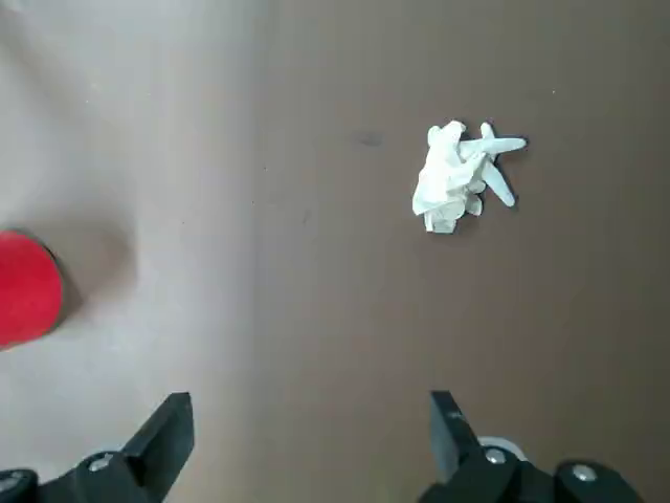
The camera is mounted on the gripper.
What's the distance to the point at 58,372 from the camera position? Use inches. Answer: Roughly 26.2 inches.
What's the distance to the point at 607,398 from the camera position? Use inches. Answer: Roughly 24.1 inches.
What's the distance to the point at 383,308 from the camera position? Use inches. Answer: Roughly 24.5 inches.
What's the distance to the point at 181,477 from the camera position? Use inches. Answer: Roughly 26.2 inches.
